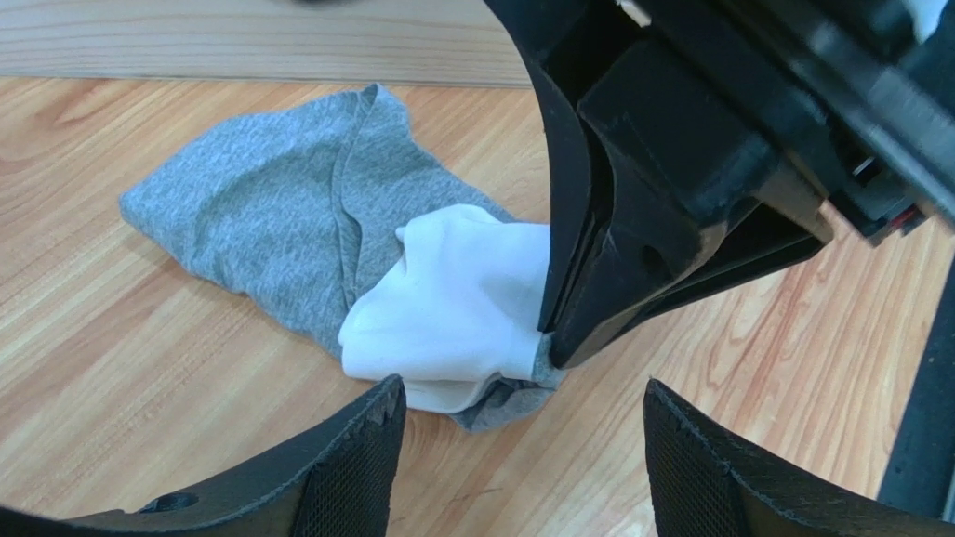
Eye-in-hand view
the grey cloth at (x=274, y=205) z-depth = 22.6 centimetres
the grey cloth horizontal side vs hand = left
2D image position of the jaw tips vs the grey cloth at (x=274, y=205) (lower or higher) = lower
